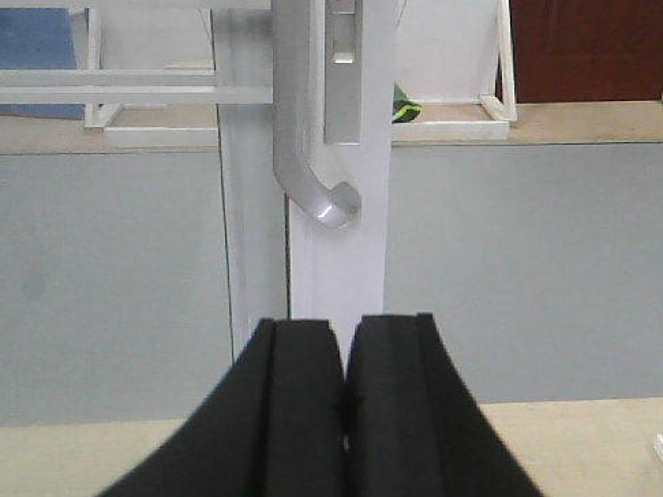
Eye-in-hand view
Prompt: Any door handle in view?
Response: Yes

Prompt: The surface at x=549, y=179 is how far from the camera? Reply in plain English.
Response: It's about 2458 millimetres away.

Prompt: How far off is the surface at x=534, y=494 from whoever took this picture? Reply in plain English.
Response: Roughly 77 millimetres from the viewpoint.

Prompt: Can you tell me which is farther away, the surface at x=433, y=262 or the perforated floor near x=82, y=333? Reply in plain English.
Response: I'd need a view that shows the perforated floor, and this one doesn't.

